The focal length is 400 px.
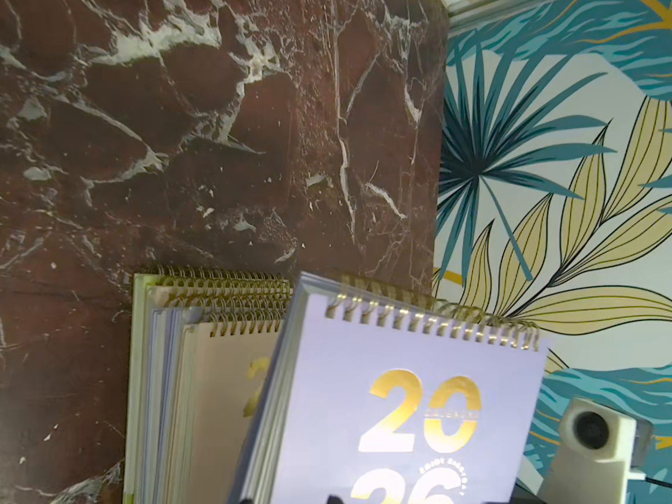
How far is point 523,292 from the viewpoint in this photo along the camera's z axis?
708mm

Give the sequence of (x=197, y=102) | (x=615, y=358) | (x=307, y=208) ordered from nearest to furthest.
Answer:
(x=197, y=102)
(x=307, y=208)
(x=615, y=358)

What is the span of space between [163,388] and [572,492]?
0.900ft

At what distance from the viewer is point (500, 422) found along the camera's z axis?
214 millimetres

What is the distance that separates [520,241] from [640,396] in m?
0.268

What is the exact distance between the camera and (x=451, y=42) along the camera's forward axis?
82.2 cm

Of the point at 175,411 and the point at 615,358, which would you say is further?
the point at 615,358

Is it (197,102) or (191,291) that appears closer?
(191,291)

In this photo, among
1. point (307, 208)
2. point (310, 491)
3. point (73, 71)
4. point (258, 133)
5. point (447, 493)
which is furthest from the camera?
point (307, 208)

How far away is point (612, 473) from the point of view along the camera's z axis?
0.258 m

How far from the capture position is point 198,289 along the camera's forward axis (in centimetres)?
26.2

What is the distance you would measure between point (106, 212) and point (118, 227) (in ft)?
0.036

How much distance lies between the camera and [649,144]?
644 millimetres

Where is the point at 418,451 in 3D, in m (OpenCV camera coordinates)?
(0.038, 0.090, 0.188)

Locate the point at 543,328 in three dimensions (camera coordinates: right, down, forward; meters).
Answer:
(0.333, 0.122, 0.688)

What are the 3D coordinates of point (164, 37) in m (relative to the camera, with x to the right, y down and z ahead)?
(-0.121, -0.138, 0.274)

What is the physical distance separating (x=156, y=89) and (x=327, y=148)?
204 millimetres

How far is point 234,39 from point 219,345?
0.236 metres

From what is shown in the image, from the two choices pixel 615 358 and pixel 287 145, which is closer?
pixel 287 145

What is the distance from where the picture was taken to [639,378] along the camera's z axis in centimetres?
61.5

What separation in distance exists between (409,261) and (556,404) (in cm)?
32.6

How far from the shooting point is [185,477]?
0.210 metres

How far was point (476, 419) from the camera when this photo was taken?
0.205 metres
